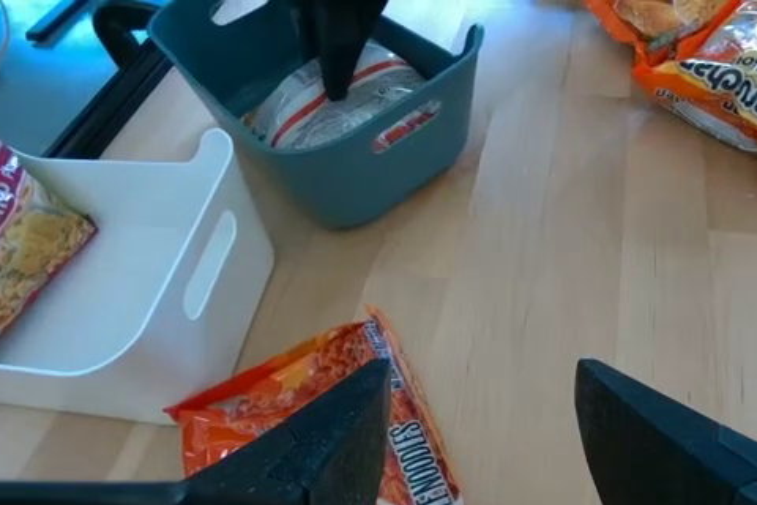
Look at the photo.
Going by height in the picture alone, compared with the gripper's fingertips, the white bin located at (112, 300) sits higher.
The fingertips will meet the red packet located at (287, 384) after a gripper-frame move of 7.9 cm to the left, 6.8 cm down and 11.3 cm forward.
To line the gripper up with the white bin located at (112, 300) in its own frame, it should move 20.6 cm to the left and 5.6 cm down.
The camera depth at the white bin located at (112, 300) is 30.8 cm.
